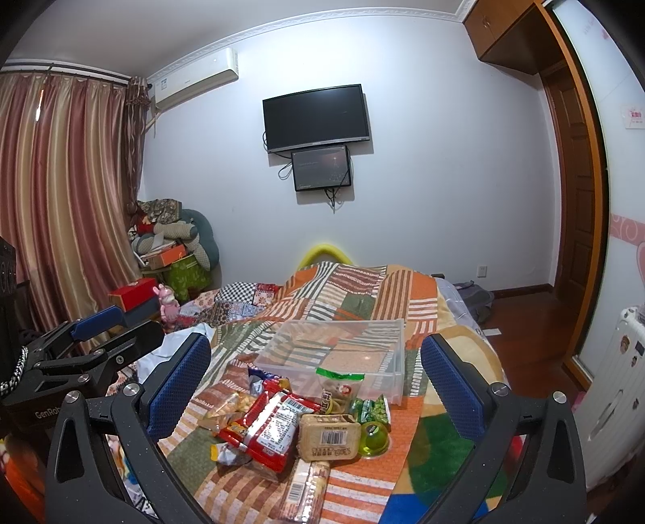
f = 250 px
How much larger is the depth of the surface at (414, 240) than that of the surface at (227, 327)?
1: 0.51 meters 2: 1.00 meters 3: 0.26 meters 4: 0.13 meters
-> 2
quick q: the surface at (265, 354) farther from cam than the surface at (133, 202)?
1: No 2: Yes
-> 1
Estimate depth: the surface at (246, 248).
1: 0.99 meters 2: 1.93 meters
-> 2
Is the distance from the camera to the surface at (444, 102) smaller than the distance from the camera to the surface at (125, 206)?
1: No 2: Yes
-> 2
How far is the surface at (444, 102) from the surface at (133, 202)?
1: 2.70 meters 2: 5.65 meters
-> 1
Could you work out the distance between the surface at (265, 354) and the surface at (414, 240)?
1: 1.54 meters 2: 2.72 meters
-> 1
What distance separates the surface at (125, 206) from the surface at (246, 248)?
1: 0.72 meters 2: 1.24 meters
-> 2
